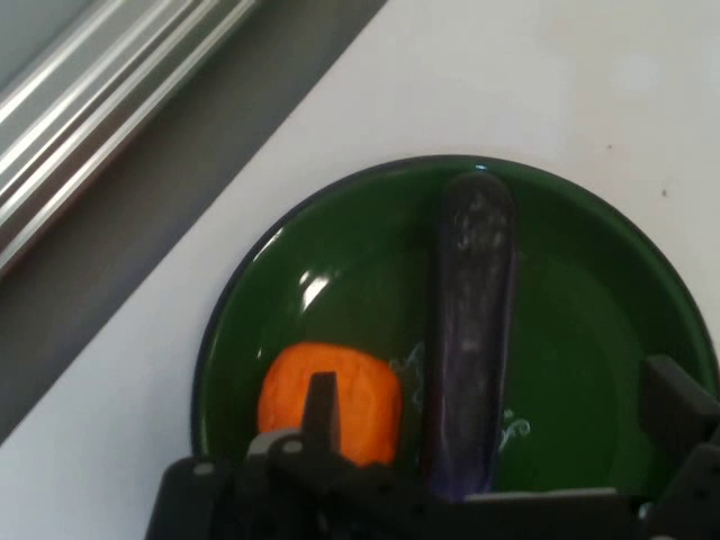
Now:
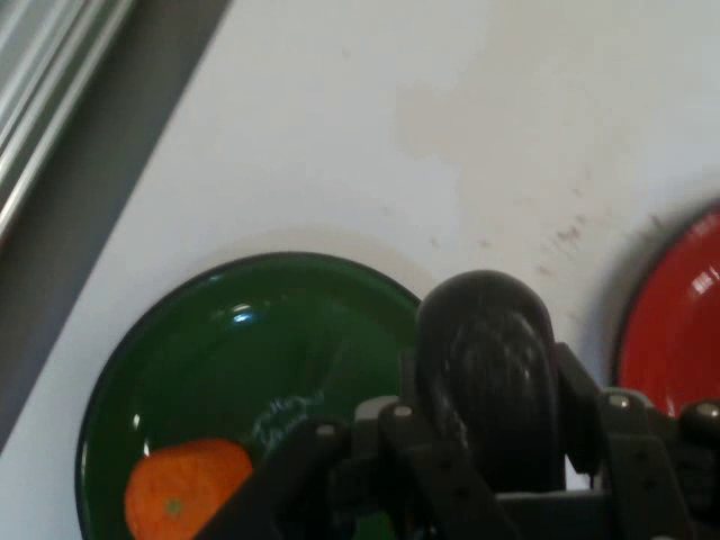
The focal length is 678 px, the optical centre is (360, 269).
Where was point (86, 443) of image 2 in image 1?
[220, 322]
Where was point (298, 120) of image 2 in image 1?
[521, 38]
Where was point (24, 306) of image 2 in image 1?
[156, 192]
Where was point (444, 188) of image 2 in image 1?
[686, 138]
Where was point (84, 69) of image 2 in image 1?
out of view
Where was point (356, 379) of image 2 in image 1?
[545, 327]
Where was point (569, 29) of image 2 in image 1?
out of view
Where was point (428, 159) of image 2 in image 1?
[670, 103]
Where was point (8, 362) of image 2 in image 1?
[125, 246]
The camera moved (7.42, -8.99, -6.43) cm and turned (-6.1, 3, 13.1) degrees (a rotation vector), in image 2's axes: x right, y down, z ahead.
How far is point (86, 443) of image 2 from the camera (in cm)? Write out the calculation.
Match in image 1: (220, 322)
Lens distortion: small
Without the rotation = (220, 322) rotated by (6.1, -3, -13.1) degrees = (191, 285)
Shift in y = 285 − 443 = -158 px
Pixels from centre = 285 − 269 = 16 px
Depth = (focal length × move down − pixels from centre × move ahead) / shift = (678 × (-8.99) − 16 × (-6.43)) / (-158) = (-6095.22 − (-102.88)) / (-158) = -5992.34 / (-158) = 37.9 cm
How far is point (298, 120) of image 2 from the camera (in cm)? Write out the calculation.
Match in image 1: (521, 38)
Lens distortion: small
Without the rotation = (521, 38) rotated by (6.1, -3, -13.1) degrees = (424, -71)
Shift in y = -71 − 120 = -191 px
Pixels from centre = -71 − 269 = -340 px
Depth = (focal length × move down − pixels from centre × move ahead) / shift = (678 × (-8.99) − (-340) × (-6.43)) / (-191) = (-6095.22 − 2186.2) / (-191) = -8281.42 / (-191) = 43.4 cm
